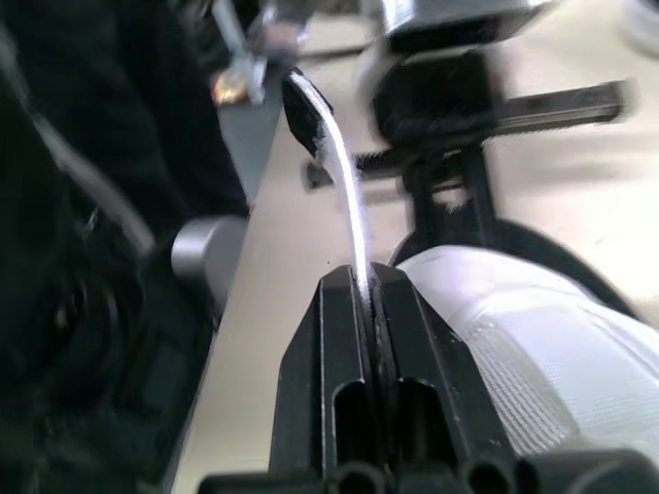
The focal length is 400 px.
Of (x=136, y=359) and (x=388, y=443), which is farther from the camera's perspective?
(x=136, y=359)

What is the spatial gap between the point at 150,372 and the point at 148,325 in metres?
0.035

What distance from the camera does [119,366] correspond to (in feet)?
0.900

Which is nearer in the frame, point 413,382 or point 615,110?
point 413,382

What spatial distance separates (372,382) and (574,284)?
86 millimetres

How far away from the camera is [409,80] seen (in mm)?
146

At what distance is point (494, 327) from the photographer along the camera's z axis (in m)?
0.097

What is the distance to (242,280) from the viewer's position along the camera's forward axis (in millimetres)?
265

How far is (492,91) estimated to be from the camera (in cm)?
14.3

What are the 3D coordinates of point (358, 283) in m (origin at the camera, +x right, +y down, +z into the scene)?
(0.005, 0.007, 0.083)

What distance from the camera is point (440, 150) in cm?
14.9

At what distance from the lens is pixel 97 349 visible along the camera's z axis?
10.28 inches

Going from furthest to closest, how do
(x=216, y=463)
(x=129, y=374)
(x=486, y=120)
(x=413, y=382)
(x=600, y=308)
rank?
(x=129, y=374), (x=216, y=463), (x=486, y=120), (x=600, y=308), (x=413, y=382)

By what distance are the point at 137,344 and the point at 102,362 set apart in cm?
3.0

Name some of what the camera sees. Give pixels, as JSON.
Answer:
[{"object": "thin white strap", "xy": [349, 180]}]

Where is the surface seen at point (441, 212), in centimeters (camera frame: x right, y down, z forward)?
(4.0, -1.3, 14.8)

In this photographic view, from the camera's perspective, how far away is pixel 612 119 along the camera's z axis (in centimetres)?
14.9
